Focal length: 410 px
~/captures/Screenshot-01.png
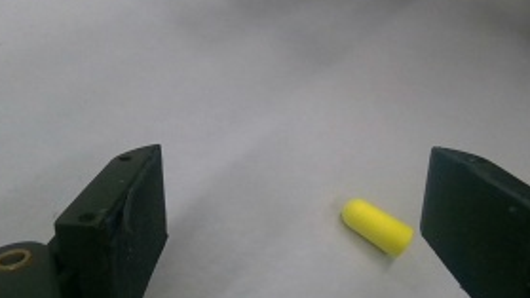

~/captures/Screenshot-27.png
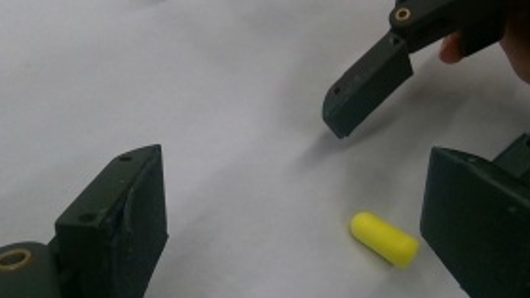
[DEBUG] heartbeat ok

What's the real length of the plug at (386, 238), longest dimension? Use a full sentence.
The maximum extent of the plug at (386, 238) is roughly 2.6 centimetres.

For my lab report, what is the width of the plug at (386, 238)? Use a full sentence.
Side to side, the width of the plug at (386, 238) is about 1.1 centimetres.

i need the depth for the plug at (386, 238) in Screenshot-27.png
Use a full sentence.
From where the picture was taken, the plug at (386, 238) in Screenshot-27.png is about 15.2 centimetres away.

